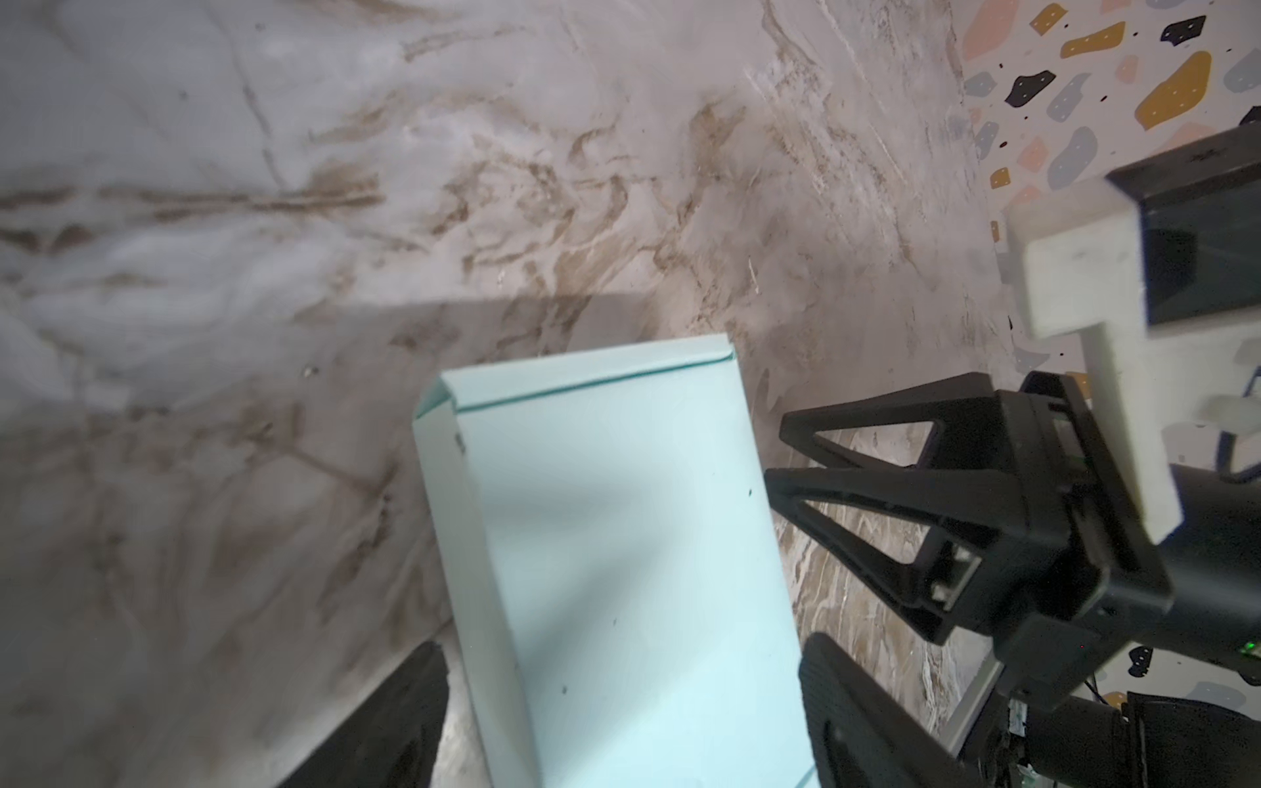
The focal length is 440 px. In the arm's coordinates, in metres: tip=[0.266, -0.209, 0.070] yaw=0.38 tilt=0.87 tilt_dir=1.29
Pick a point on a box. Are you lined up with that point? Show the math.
Box: pixel (615, 546)
Where the gripper would land if lowered straight down: (574, 648)
Offset right in the image ≈ 0.011 m
Offset up in the image ≈ 0.022 m
Image right, in the arm's axes = (cos(yaw), sin(yaw)) = (cos(0.38), sin(0.38)) = (0.929, 0.371)
Image up, in the arm's axes = (-sin(yaw), cos(yaw)) = (-0.371, 0.929)
Move = offset right × image right + offset up × image up = 0.011 × (0.929, 0.371) + 0.022 × (-0.371, 0.929) = (0.002, 0.025) m
New position = tip + move = (0.266, -0.209) + (0.002, 0.025) = (0.268, -0.184) m
Distance to move = √(0.002² + 0.025²) = 0.025 m
Lined up (within 0.02 m)? 0.025 ≥ 0.02, so no
